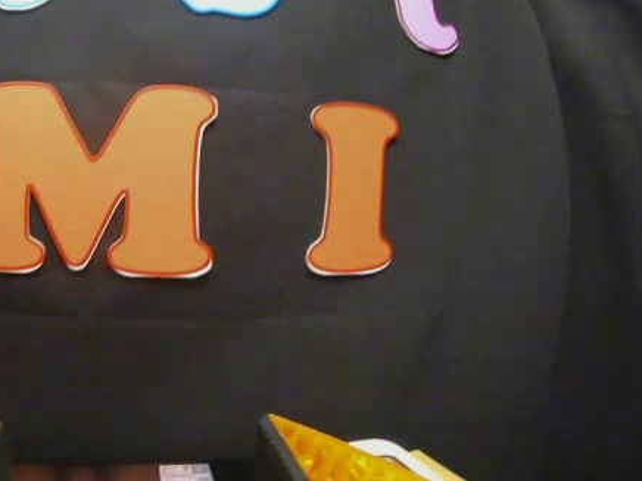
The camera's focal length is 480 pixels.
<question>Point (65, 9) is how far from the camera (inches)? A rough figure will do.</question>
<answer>The camera is 22 inches from point (65, 9).</answer>
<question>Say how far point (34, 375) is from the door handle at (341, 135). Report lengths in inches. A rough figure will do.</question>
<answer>This photo doesn't show any door handle.</answer>
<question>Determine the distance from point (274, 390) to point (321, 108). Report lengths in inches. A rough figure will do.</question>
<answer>19 inches or so.</answer>
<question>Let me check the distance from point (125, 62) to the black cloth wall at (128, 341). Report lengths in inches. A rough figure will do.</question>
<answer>I'd say 18 inches.</answer>
